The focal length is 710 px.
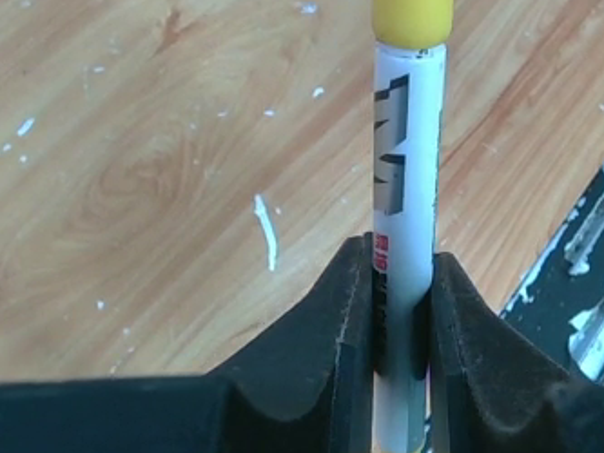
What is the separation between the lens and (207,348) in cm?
30.6

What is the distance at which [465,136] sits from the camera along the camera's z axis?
35.1cm

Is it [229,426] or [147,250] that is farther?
[147,250]

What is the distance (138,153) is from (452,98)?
0.154m

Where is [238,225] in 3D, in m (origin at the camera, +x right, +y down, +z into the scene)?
(-0.027, -0.001, 0.317)

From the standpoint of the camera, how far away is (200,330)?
1.005 ft

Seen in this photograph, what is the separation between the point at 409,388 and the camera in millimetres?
129

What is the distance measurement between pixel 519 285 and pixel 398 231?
0.822ft

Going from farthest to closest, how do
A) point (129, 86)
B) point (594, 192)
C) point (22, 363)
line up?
point (594, 192) > point (129, 86) > point (22, 363)

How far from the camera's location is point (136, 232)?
30.7cm

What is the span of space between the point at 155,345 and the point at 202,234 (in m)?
0.049

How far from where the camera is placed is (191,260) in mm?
310

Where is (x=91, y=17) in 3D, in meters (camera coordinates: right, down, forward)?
(-0.090, -0.091, 0.316)

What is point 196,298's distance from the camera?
0.308 metres

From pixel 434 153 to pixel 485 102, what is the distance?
0.266 meters

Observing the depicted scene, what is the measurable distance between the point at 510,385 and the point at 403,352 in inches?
1.96

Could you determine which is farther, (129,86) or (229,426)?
(129,86)

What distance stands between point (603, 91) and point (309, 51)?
17.0cm

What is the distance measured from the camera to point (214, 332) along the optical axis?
30.8 centimetres

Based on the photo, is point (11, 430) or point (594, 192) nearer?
point (11, 430)

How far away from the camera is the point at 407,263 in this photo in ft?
0.384

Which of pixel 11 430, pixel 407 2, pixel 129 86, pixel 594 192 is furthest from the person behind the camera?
pixel 594 192

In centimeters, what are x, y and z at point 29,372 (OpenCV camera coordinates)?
(-10.2, 5.5, 29.0)
